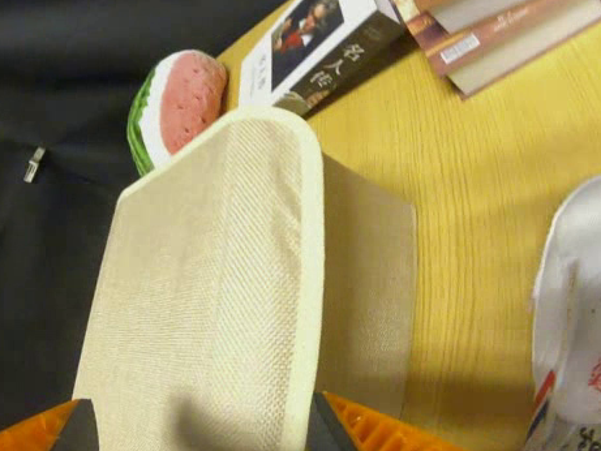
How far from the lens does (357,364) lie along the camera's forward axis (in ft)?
0.75

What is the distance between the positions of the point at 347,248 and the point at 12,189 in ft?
3.28

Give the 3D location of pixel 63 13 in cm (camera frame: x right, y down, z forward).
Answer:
(-43.4, -48.8, 64.4)

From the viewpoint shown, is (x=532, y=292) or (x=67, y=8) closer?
(x=532, y=292)

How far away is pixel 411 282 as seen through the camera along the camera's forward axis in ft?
1.01

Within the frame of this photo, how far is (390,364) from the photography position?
0.26m

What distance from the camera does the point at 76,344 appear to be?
90.7cm

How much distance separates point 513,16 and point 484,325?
0.838ft

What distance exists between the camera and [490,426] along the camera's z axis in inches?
8.93

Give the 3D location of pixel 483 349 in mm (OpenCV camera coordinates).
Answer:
(126, 91, 256)

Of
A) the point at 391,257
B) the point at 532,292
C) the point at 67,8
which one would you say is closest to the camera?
the point at 532,292

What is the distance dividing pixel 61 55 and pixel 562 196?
3.008ft

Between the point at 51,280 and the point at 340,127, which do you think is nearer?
the point at 340,127

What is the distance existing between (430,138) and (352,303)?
0.647ft

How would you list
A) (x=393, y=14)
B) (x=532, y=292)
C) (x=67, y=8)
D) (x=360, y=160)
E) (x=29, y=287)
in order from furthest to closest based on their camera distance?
(x=29, y=287)
(x=67, y=8)
(x=360, y=160)
(x=393, y=14)
(x=532, y=292)

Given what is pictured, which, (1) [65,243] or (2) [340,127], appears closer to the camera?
(2) [340,127]

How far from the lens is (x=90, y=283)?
977 millimetres

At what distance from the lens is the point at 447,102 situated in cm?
34.7

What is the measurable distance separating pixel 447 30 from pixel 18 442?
1.258ft

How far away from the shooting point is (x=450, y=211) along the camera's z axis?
316mm

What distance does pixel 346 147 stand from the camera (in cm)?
42.9

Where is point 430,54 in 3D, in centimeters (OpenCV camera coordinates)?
(11.4, -15.8, 31.6)

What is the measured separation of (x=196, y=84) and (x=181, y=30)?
23.2cm
